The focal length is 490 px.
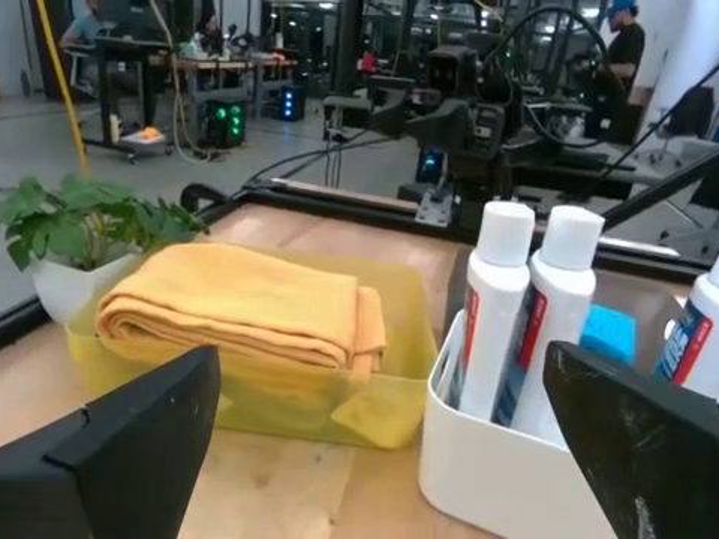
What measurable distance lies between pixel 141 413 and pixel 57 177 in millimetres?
4010

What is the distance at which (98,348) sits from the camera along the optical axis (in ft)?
0.998

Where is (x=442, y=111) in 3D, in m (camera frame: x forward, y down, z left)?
(0.546, -0.176, -0.092)

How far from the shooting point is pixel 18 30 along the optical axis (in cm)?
474.1

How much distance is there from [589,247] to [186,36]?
4808 millimetres

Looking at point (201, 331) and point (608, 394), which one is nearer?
point (608, 394)

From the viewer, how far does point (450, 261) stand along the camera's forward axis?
2.205ft

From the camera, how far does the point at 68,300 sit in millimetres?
392

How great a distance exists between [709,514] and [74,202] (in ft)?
1.321

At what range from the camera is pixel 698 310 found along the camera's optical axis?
25.9cm

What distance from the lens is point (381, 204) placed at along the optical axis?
0.826 m

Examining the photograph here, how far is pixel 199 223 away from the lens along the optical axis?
45.4 cm

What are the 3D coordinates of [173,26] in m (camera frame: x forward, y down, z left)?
(4.067, -2.082, 1.598)

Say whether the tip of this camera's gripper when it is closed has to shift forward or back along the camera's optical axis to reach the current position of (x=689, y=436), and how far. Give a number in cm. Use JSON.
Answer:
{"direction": "back", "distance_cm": 3.9}

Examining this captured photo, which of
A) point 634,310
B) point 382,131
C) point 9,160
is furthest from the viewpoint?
point 9,160

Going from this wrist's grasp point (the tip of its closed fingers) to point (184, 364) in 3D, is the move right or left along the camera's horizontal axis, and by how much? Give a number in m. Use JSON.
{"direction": "left", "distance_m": 0.038}

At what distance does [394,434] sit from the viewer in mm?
328

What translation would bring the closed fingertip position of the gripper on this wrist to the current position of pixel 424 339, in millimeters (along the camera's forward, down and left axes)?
(268, 34, -45)

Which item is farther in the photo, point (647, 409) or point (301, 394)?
point (301, 394)

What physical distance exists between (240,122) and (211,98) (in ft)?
1.137

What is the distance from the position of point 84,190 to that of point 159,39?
424.6cm

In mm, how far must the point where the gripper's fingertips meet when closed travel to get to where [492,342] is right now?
158

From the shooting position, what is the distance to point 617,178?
108.2 cm

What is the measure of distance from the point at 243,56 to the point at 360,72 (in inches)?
155.69

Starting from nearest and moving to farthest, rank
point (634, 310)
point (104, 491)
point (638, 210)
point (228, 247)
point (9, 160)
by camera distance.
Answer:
point (104, 491) < point (228, 247) < point (634, 310) < point (638, 210) < point (9, 160)

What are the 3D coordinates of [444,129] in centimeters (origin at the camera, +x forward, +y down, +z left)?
(54.6, -15.6, -9.3)

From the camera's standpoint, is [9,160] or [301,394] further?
[9,160]
